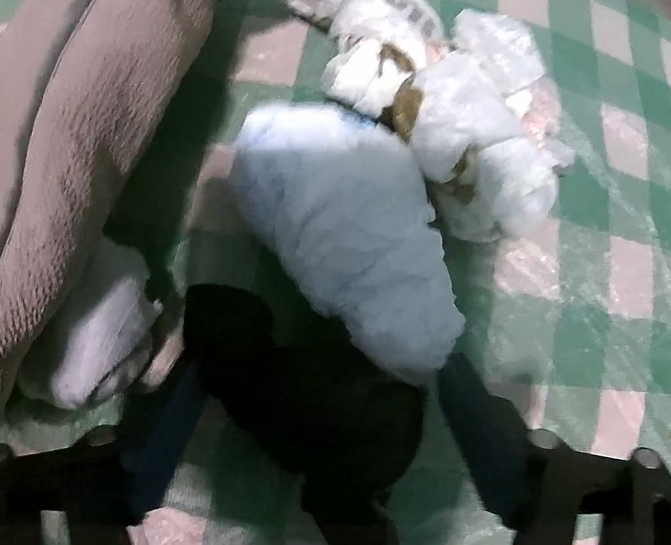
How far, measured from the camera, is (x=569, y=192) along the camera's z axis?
14.6 cm

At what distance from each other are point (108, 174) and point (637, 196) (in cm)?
21.2

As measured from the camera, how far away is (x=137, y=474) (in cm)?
6.5

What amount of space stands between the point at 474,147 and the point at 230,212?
0.281 ft

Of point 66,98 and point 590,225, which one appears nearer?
point 66,98

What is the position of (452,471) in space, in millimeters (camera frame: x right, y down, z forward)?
(43, 72, 125)

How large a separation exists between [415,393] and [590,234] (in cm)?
10.9

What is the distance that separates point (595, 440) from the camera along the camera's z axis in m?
0.13

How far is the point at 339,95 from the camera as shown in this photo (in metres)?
0.12

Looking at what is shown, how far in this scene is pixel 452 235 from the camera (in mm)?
131

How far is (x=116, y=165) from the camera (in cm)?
8.8

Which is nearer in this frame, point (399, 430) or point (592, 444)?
point (399, 430)

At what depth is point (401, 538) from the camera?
11.7cm

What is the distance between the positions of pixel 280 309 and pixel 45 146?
90 millimetres

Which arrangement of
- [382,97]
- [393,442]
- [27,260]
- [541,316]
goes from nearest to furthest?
[27,260]
[393,442]
[382,97]
[541,316]

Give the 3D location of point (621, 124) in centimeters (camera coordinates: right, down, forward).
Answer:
(14.5, -7.2, 14.9)

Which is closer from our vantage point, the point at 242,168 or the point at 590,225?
the point at 242,168

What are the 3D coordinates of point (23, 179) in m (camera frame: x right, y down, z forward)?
(-0.073, -0.021, 0.069)

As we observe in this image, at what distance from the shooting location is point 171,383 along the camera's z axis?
0.09m

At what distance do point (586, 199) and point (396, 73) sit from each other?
10.1cm

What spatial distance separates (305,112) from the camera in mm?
106

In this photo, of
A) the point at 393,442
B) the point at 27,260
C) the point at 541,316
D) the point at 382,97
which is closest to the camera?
the point at 27,260

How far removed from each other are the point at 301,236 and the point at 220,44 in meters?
0.11
